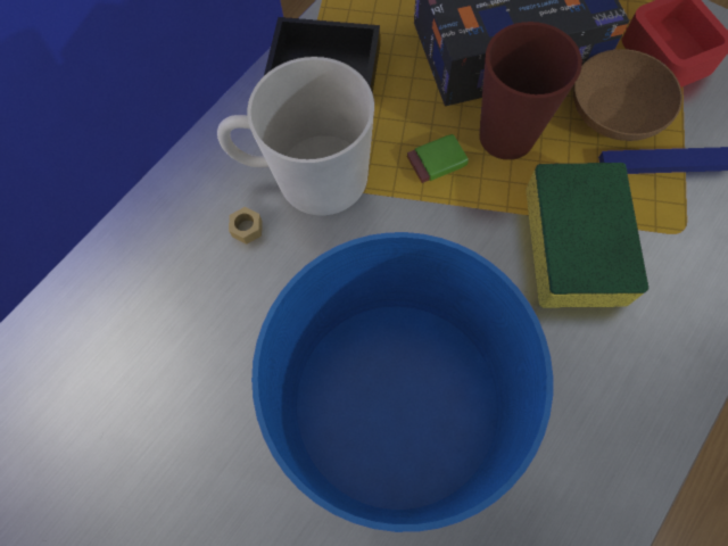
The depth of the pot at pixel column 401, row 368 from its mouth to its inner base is 12 cm.
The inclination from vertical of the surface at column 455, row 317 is 5 deg.
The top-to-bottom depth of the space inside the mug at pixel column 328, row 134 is 9 cm.
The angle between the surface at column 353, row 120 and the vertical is 4 deg.
